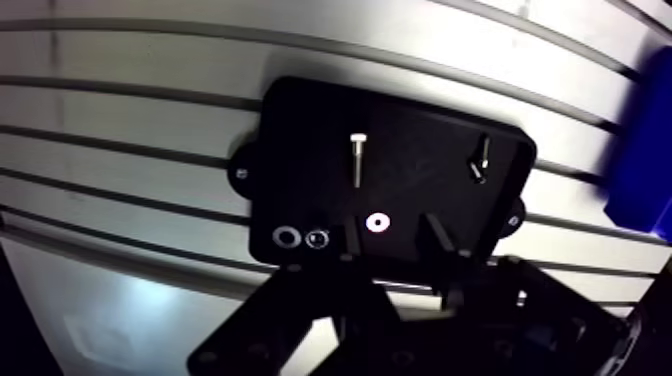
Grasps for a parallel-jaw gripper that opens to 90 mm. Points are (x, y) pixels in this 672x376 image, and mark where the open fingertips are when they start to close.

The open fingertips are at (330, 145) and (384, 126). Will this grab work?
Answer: Yes

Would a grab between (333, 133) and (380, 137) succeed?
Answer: Yes

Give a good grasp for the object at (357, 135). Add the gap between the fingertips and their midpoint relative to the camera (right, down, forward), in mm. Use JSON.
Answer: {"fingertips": [[337, 155], [376, 157]], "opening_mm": 28, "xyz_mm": [25, -25, 268]}

